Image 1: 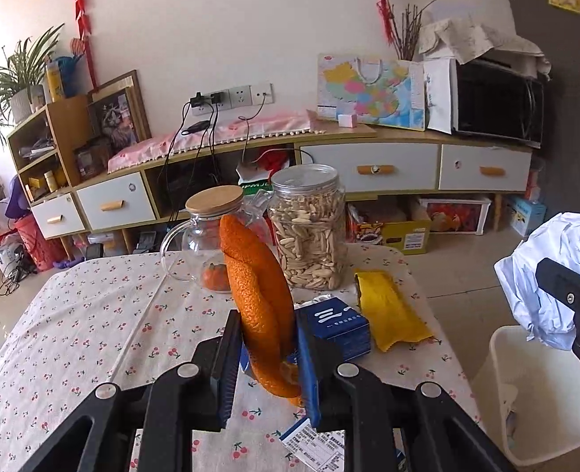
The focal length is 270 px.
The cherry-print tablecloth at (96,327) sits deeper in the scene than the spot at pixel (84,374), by 0.077m.
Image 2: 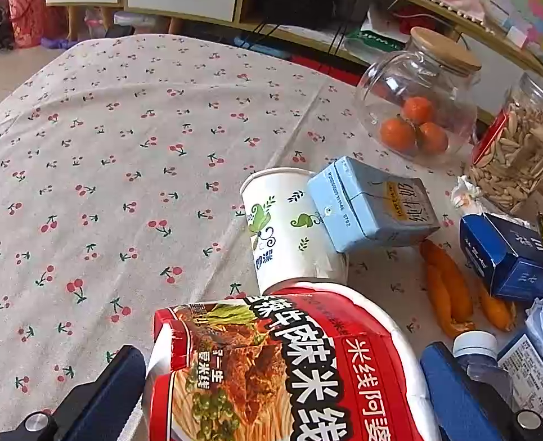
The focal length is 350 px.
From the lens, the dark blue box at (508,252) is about 0.218m away.
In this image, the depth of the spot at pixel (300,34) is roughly 0.828m.
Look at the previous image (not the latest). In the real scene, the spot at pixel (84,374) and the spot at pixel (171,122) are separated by 1.082m, point to point.
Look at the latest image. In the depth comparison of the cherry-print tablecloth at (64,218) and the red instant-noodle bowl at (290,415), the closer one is the red instant-noodle bowl.
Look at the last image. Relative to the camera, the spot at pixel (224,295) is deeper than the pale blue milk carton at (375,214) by 0.032m.
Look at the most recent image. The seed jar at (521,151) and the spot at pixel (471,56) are 0.117m apart.
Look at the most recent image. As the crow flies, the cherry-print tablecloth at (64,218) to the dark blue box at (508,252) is 0.344m.
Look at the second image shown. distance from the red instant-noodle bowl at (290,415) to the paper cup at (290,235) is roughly 0.131m
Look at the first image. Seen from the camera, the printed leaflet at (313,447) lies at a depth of 0.177m.
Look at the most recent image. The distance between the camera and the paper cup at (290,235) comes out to 0.209m.
